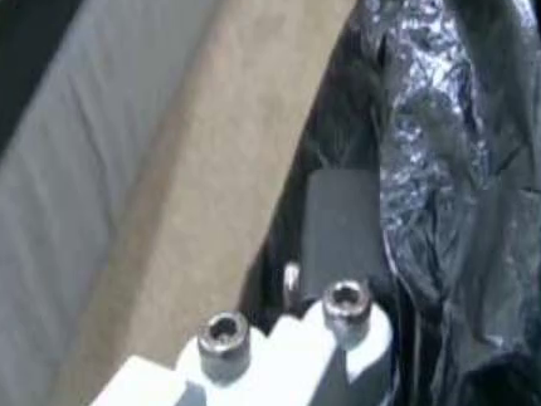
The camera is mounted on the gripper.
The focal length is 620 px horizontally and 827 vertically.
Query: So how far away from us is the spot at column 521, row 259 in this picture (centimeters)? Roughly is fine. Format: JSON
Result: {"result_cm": 9}
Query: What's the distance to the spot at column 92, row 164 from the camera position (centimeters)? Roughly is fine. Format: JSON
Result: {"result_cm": 62}
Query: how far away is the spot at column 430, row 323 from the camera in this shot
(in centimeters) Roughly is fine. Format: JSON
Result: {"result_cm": 10}
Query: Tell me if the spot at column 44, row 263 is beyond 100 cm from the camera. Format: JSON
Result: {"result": false}
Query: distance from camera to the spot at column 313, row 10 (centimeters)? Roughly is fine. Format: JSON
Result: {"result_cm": 87}
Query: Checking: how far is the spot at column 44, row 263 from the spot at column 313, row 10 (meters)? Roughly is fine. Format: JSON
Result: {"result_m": 0.48}
